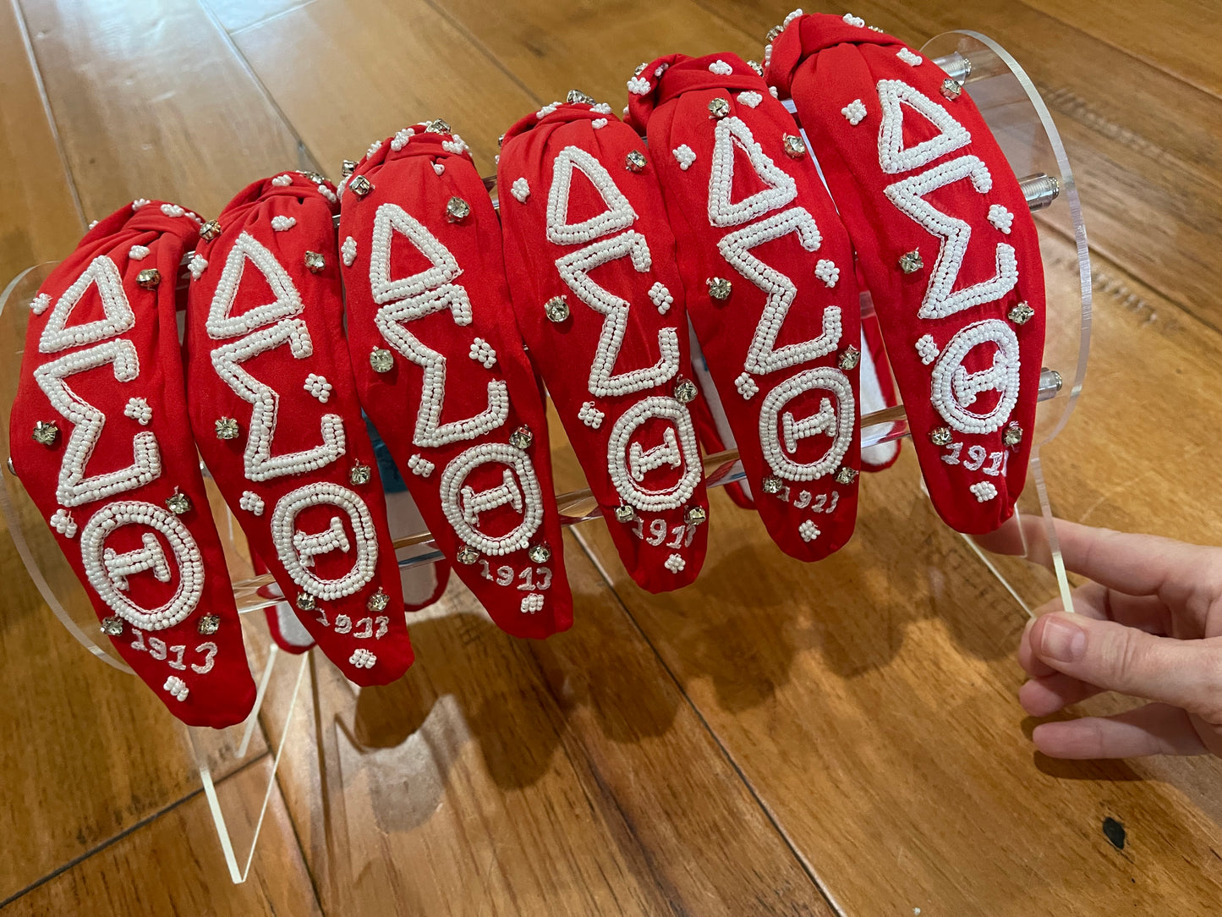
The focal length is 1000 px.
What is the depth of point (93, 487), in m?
0.269
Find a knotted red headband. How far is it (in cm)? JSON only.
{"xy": [931, 253], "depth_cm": 27.8}
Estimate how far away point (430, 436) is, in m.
0.275
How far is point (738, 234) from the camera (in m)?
0.273
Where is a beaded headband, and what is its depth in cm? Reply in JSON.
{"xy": [131, 461], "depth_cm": 27.1}
